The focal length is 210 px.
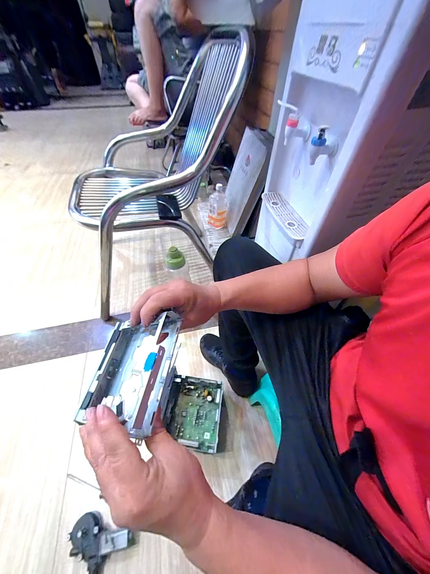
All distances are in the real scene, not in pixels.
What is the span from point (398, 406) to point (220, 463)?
0.574 m

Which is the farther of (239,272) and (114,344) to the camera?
(239,272)

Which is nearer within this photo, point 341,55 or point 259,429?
point 341,55

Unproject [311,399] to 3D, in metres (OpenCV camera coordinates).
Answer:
(0.173, 0.203, 0.372)

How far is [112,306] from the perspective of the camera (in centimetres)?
91.8

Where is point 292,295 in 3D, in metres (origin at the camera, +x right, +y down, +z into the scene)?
(0.140, 0.016, 0.379)

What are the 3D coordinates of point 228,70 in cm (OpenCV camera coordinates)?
(5.1, -80.2, 79.5)

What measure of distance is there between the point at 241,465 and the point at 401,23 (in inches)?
35.66

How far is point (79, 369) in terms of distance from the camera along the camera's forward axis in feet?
2.594

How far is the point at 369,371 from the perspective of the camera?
27.0cm

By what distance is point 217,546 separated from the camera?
19.0 centimetres

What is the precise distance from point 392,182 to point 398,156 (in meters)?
0.051

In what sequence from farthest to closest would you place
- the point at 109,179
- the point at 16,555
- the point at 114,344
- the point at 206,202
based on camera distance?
the point at 206,202
the point at 109,179
the point at 16,555
the point at 114,344

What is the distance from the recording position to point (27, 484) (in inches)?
23.70

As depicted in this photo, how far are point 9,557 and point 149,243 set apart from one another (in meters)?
1.213

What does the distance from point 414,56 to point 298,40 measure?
10.72 inches

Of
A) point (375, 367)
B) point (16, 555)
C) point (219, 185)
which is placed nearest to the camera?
point (375, 367)

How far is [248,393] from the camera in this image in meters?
0.677

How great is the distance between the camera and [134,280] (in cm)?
106.6

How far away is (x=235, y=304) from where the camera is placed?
36.2 centimetres

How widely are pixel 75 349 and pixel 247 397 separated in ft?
2.224

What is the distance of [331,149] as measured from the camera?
0.414 metres
